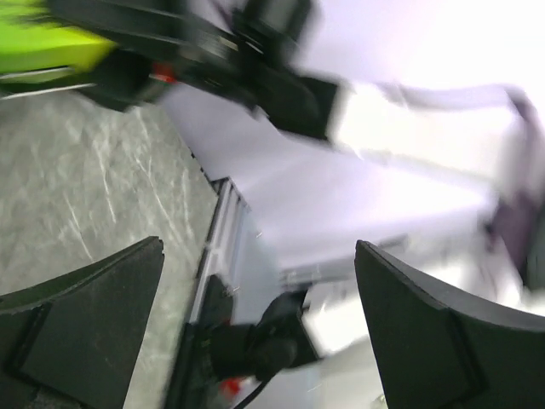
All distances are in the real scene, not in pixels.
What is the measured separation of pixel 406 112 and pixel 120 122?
29.3 cm

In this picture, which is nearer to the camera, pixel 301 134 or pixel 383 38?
pixel 301 134

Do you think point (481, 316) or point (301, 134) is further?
point (301, 134)

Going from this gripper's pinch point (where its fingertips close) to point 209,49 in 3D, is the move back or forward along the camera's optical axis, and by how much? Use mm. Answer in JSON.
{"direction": "forward", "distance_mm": 88}

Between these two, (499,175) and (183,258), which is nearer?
(499,175)

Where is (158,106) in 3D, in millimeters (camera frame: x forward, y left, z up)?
(442, 150, 133)

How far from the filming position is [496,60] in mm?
431

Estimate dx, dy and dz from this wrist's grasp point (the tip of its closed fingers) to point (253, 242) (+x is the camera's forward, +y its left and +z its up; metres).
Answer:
(0.485, 0.028, -0.050)

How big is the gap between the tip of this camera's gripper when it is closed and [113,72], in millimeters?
180

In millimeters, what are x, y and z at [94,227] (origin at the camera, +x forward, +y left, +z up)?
(300, 160, -18)

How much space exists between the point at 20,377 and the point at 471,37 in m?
0.525

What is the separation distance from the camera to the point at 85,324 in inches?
3.48

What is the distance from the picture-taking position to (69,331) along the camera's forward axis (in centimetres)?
8.1

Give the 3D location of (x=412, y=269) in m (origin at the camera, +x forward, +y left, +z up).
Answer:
(0.105, -0.045, -0.020)

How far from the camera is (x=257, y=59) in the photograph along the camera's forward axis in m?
0.273

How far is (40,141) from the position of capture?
0.268 meters

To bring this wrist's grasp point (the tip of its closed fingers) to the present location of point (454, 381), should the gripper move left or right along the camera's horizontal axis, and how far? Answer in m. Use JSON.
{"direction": "right", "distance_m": 0.044}

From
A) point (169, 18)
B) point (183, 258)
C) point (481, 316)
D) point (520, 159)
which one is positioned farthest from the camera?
point (183, 258)

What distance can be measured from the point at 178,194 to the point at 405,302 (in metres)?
0.385

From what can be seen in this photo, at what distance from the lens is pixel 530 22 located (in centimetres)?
40.1

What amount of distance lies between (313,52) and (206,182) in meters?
0.244

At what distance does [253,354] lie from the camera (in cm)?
35.7

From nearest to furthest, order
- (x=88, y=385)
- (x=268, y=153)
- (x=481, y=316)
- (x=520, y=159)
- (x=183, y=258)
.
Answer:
1. (x=481, y=316)
2. (x=88, y=385)
3. (x=520, y=159)
4. (x=183, y=258)
5. (x=268, y=153)

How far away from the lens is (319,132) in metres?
0.289

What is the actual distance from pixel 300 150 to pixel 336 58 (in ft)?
0.513

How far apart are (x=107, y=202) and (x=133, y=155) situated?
0.073m

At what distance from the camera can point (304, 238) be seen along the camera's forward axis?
2.296 ft
